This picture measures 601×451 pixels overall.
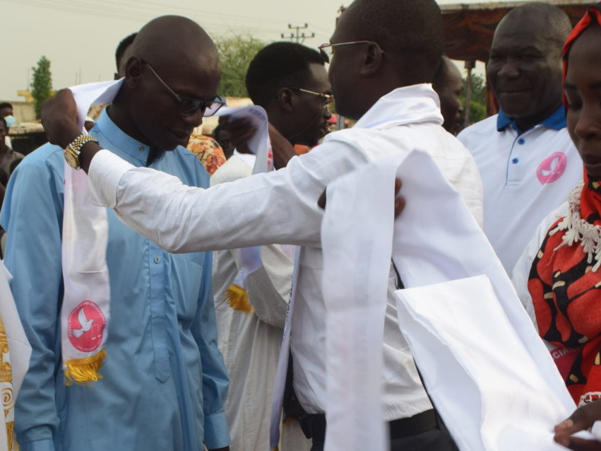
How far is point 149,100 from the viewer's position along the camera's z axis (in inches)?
110

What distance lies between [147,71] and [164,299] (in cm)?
77

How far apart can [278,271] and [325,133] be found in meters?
1.63

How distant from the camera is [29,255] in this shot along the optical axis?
8.37ft

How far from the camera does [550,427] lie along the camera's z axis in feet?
4.43

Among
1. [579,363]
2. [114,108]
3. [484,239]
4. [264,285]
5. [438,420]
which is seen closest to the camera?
[484,239]

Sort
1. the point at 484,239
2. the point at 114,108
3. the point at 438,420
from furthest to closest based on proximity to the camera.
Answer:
1. the point at 114,108
2. the point at 438,420
3. the point at 484,239

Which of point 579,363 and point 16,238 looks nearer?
point 579,363

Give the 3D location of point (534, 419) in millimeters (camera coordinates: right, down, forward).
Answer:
(365, 305, 1343)

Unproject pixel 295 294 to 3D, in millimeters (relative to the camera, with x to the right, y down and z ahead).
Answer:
(-17, 201, 2435)

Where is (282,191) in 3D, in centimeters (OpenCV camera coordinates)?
(-5, -8, 213)

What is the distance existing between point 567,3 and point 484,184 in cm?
572

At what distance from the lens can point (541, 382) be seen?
54.8 inches

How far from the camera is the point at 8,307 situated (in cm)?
227

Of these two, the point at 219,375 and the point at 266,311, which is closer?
the point at 219,375

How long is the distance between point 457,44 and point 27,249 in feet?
31.4

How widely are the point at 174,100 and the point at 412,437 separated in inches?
51.8

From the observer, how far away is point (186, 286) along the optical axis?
2798 mm

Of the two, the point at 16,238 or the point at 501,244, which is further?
the point at 501,244

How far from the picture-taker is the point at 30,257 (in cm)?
255

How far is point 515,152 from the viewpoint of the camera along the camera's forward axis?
13.3 feet

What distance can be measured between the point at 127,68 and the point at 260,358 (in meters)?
1.58

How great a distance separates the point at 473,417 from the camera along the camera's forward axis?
132 centimetres
